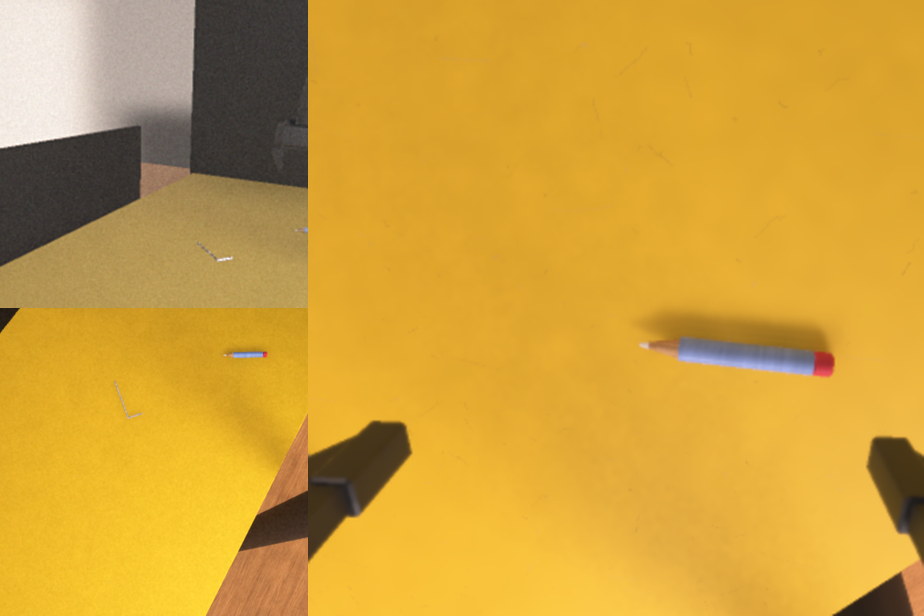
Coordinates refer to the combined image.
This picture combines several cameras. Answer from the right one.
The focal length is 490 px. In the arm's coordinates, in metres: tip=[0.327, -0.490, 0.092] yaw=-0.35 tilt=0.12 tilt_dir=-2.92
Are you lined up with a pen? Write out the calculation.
Pen: at (746, 356)
Going straight down, the gripper lands at: (701, 250)
Offset right in the picture ≈ 0.022 m
Offset up in the picture ≈ -0.043 m
Picture right, in the arm's axes = (cos(yaw), sin(yaw)) = (cos(-0.35), sin(-0.35)) = (0.939, -0.343)
Picture up, in the arm's axes = (-sin(yaw), cos(yaw)) = (0.343, 0.939)
Move = offset right × picture right + offset up × picture up = 0.022 × (0.939, -0.343) + (-0.043) × (0.343, 0.939) = (0.006, -0.048) m
Goal = tip + move = (0.327, -0.490) + (0.006, -0.048) = (0.333, -0.538) m
Distance to move = √(0.006² + (-0.048)²) = 0.048 m
Lined up (within 0.02 m)? 0.048 ≥ 0.02, so no
